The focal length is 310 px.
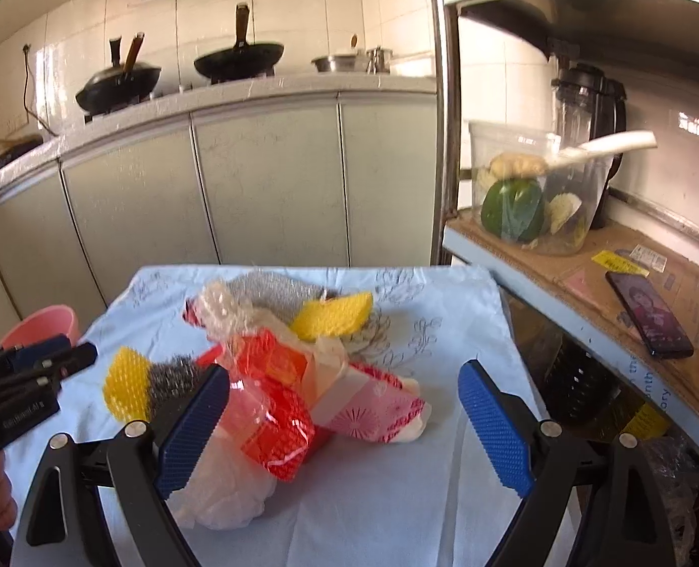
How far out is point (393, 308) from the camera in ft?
1.103

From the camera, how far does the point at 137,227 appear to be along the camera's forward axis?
26.56 inches

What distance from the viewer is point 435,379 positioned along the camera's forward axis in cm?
25.5

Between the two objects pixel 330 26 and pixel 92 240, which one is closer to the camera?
pixel 92 240

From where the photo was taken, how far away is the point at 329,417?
0.182m

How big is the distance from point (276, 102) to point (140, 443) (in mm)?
810

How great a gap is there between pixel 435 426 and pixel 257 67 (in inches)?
41.09

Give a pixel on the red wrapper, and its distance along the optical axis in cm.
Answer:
(272,420), 16.6 cm

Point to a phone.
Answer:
[651, 314]

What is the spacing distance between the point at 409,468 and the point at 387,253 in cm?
90.2

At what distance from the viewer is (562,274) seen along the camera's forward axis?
0.309 m

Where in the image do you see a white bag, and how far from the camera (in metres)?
(227,496), 0.136 metres

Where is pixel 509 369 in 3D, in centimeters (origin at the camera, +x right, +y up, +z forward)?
(13.9, -7.4, 23.6)

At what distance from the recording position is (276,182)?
787mm

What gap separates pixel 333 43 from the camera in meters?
1.089

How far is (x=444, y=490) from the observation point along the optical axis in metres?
0.167

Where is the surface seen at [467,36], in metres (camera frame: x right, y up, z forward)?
(0.353, 0.729, 0.650)

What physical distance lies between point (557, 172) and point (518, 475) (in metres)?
0.368

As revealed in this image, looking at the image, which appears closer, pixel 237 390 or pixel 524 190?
pixel 237 390
